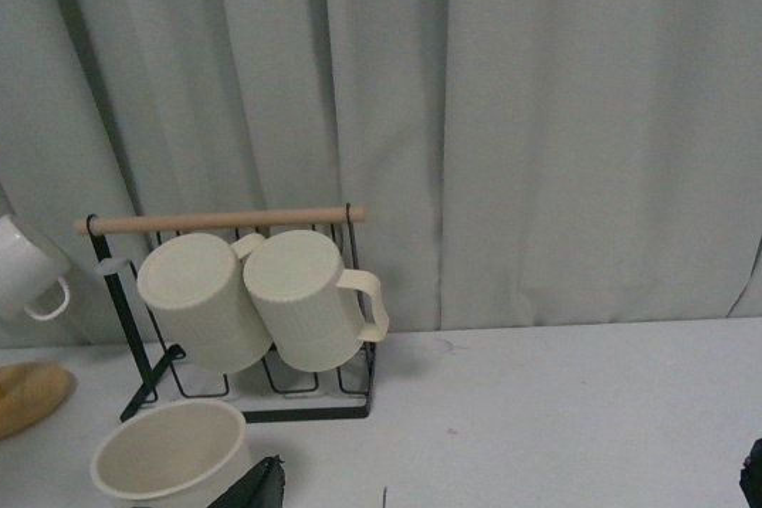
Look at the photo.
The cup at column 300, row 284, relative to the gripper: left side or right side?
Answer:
Left
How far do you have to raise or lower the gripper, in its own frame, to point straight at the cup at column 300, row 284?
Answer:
Down: 4.2 inches
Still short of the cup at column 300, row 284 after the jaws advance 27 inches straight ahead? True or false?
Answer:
False
